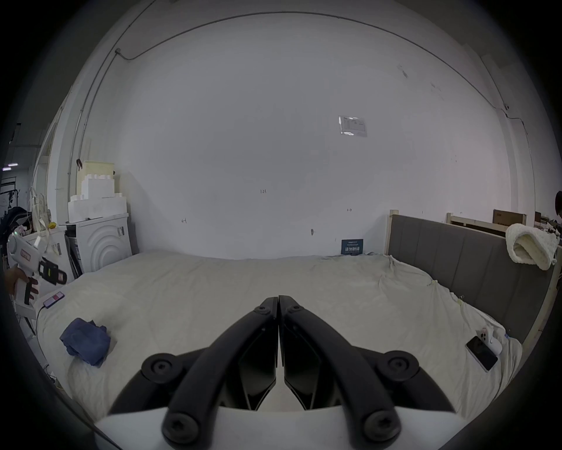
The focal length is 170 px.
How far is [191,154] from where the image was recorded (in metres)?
1.093

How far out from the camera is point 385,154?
1054 mm

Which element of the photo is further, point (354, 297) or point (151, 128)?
point (151, 128)

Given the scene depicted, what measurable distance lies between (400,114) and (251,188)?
1431 mm

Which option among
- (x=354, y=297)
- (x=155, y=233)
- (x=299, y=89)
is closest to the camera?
(x=354, y=297)

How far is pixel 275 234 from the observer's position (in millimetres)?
1167

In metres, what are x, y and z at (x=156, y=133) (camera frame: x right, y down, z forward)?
(-1.119, -0.822, 1.060)

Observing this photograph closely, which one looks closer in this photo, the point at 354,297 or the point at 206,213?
the point at 354,297

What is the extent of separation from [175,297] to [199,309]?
0.516ft

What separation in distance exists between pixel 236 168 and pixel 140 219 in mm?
1058

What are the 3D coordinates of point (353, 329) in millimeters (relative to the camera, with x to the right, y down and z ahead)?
(229, 330, 430)

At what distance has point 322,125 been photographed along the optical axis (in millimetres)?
1044

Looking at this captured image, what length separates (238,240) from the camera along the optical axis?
1.178m

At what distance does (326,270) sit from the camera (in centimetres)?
89.1

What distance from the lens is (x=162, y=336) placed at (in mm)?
357

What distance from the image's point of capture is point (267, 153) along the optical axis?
3.566 ft

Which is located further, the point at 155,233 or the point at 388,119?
the point at 155,233

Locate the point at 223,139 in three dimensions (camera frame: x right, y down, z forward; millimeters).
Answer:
(-427, -630, 1074)

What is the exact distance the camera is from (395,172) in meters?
1.072

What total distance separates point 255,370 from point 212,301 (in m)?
0.635

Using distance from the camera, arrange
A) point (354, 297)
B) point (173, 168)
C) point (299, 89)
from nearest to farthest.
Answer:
point (354, 297) < point (299, 89) < point (173, 168)

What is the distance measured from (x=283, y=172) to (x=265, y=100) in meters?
0.598

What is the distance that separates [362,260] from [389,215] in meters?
0.466
